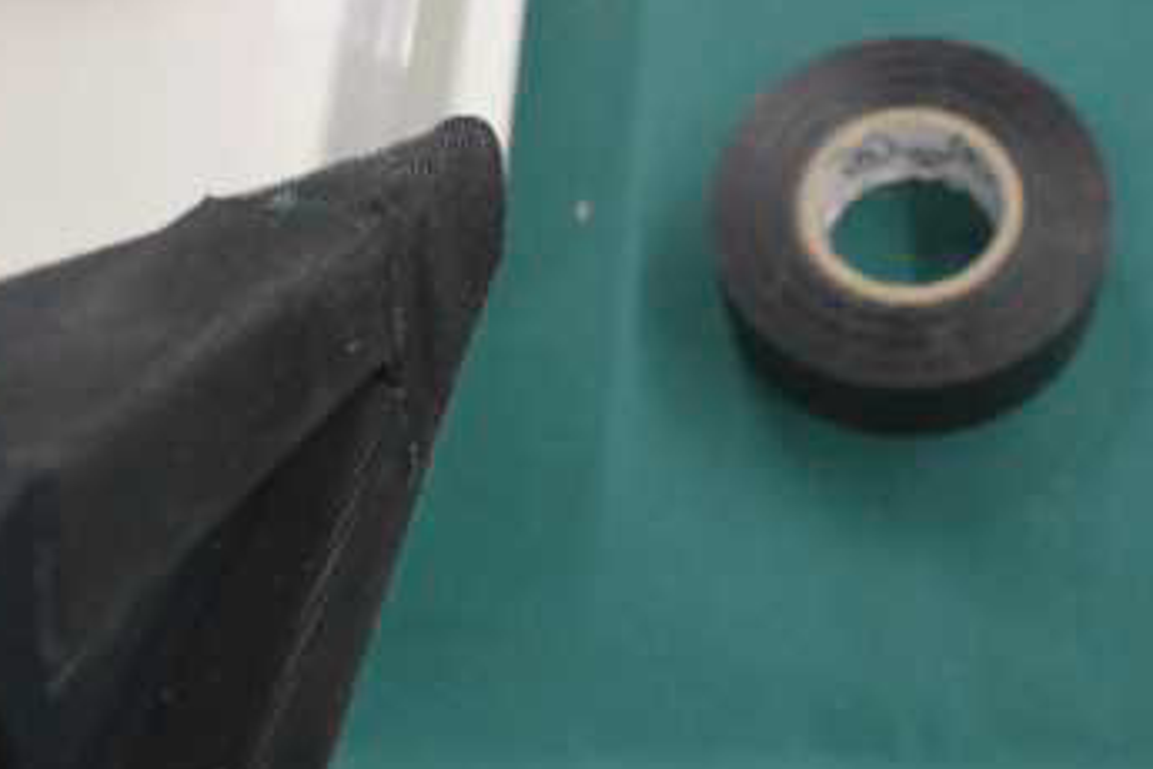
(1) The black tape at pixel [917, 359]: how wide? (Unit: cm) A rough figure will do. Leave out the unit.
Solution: 6
